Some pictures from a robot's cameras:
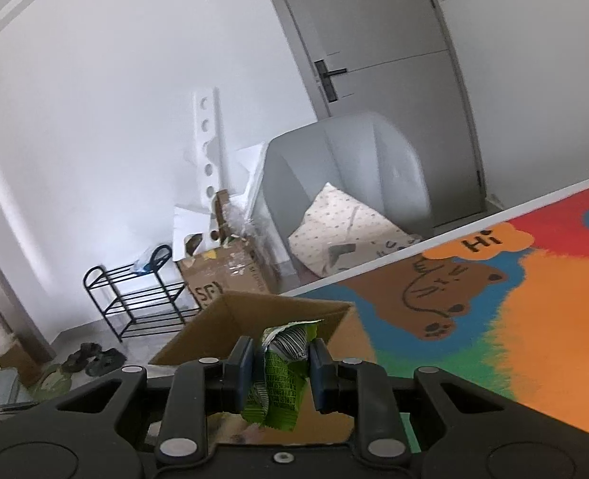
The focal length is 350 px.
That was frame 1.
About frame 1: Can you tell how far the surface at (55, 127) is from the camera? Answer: Approximately 175 centimetres.
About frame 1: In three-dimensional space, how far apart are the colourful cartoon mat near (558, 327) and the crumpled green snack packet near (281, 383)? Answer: 32 centimetres
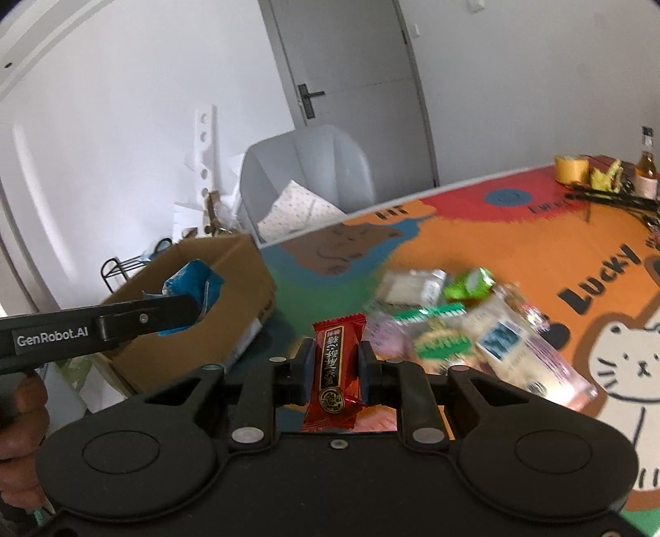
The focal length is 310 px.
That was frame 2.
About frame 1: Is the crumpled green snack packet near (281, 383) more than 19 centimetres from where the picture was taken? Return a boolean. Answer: False
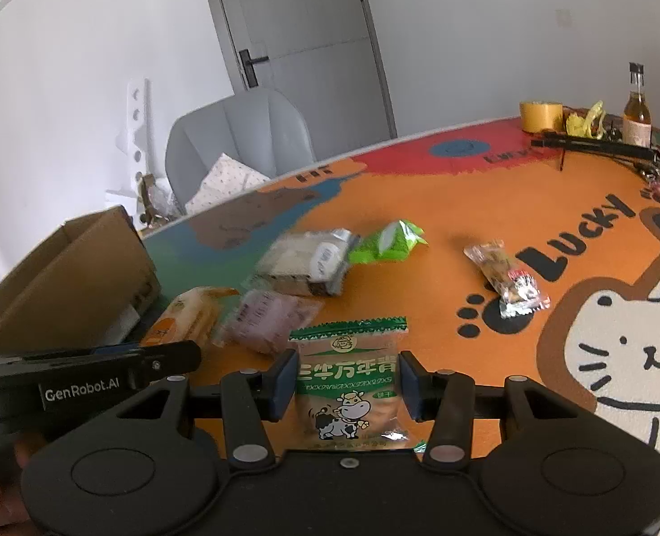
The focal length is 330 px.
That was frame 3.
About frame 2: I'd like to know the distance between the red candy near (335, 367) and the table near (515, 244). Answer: Around 35 centimetres, point to point.
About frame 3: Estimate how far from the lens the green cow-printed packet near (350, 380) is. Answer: 12 centimetres, roughly.
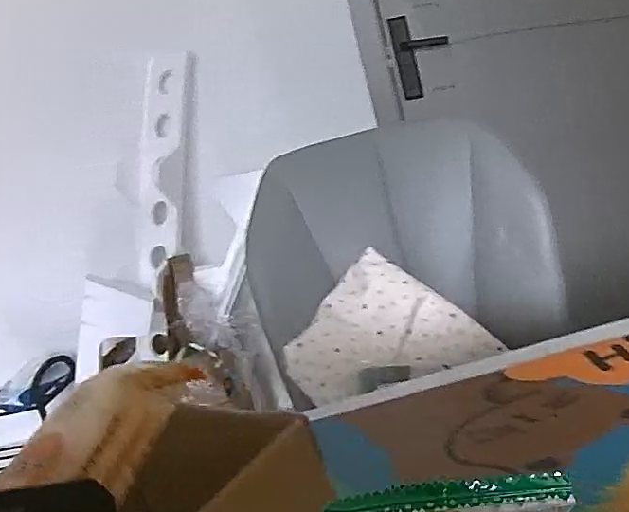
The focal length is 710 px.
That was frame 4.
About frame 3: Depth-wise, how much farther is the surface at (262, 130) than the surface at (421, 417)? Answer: Roughly 94 centimetres.
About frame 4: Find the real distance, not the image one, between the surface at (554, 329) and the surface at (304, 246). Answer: Close to 41 centimetres.
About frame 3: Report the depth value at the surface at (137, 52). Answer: Roughly 136 centimetres.
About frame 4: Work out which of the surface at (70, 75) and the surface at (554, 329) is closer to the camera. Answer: the surface at (554, 329)
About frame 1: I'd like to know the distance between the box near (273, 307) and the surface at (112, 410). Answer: It comes to 27 centimetres.
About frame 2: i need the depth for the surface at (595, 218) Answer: That's 36 centimetres.
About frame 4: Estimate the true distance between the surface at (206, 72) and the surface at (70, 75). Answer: About 40 centimetres apart.
